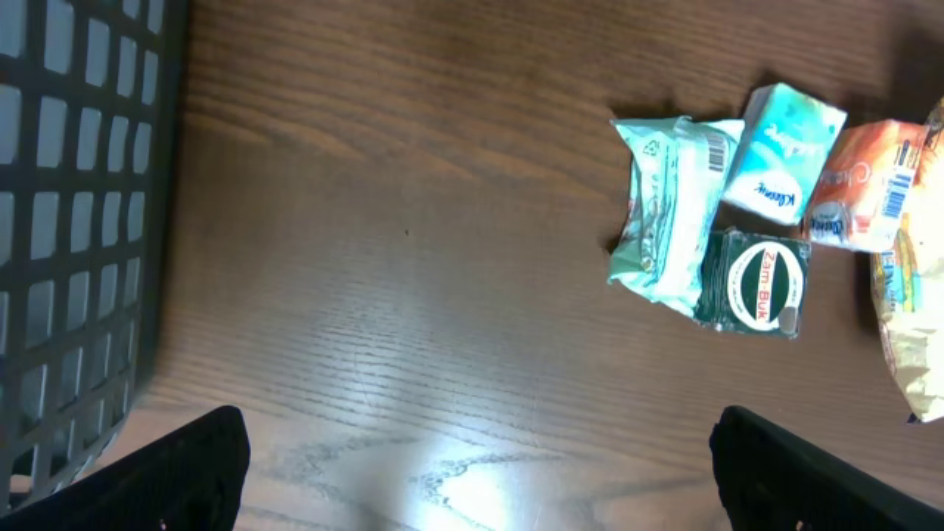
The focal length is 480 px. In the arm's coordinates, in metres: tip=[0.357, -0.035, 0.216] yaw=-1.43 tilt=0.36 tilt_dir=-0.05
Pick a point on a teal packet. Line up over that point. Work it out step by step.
Teal packet: at (683, 149)
Going straight down, the gripper lands at: (448, 282)
Offset right in the image ≈ 0.135 m
Offset up in the image ≈ 0.084 m
Image right, in the arm's axes = (cos(yaw), sin(yaw)) = (cos(-1.43), sin(-1.43)) = (0.140, -0.990)
Image up, in the arm's axes = (-sin(yaw), cos(yaw)) = (0.990, 0.140)
Move = offset right × image right + offset up × image up = 0.135 × (0.140, -0.990) + 0.084 × (0.990, 0.140) = (0.102, -0.122) m
Target = tip + move = (0.357, -0.035) + (0.102, -0.122) = (0.459, -0.157) m
Distance to move = √(0.102² + (-0.122)²) = 0.159 m
Lined up before the move (within 0.02 m)? 0.159 ≥ 0.02, so no
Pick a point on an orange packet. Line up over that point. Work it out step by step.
Orange packet: at (866, 179)
Going straight down, the gripper lands at: (448, 282)
Offset right in the image ≈ 0.241 m
Offset up in the image ≈ 0.068 m
Image right, in the arm's axes = (cos(yaw), sin(yaw)) = (cos(-1.43), sin(-1.43)) = (0.140, -0.990)
Image up, in the arm's axes = (-sin(yaw), cos(yaw)) = (0.990, 0.140)
Move = offset right × image right + offset up × image up = 0.241 × (0.140, -0.990) + 0.068 × (0.990, 0.140) = (0.101, -0.229) m
Target = tip + move = (0.357, -0.035) + (0.101, -0.229) = (0.458, -0.264) m
Distance to move = √(0.101² + (-0.229)²) = 0.250 m
Lined up before the move (within 0.02 m)? 0.250 ≥ 0.02, so no
